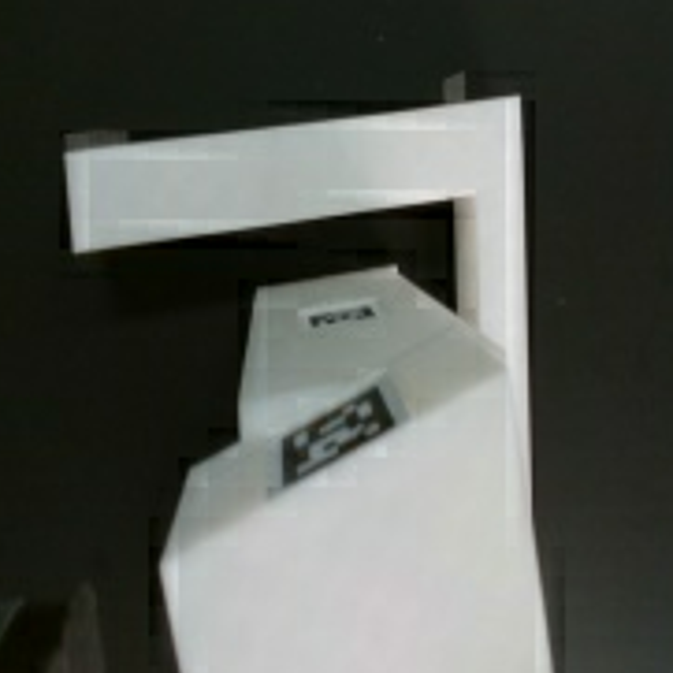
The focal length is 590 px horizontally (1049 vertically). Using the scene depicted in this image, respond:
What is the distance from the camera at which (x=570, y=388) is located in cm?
27.2

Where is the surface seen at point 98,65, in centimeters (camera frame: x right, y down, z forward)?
(-9.5, -6.1, 24.1)

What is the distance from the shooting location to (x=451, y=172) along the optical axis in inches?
8.99

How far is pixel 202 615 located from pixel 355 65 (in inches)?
7.27

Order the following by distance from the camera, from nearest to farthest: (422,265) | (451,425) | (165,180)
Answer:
(451,425) < (165,180) < (422,265)

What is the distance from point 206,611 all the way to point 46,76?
0.194 m

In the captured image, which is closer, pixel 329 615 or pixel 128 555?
pixel 329 615

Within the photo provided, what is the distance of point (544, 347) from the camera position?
0.884ft

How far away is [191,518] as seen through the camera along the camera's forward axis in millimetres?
99

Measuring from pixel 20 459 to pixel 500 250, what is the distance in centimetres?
20.3

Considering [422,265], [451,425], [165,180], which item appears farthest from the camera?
[422,265]

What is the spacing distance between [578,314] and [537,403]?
0.030 metres

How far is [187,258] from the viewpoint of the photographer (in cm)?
25.1

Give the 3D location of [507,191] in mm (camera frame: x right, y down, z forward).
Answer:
(68, -33, 232)

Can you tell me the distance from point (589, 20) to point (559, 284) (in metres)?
0.068

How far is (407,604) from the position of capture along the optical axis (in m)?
0.094

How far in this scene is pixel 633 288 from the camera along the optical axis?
0.271 meters

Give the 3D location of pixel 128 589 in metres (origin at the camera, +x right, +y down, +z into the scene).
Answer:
(-0.090, 0.062, 0.260)

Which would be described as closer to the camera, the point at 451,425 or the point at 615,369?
the point at 451,425

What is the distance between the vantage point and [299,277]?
255 mm

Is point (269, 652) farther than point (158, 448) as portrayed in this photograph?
No

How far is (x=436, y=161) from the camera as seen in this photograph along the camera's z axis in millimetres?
227

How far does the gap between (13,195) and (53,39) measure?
0.039 m
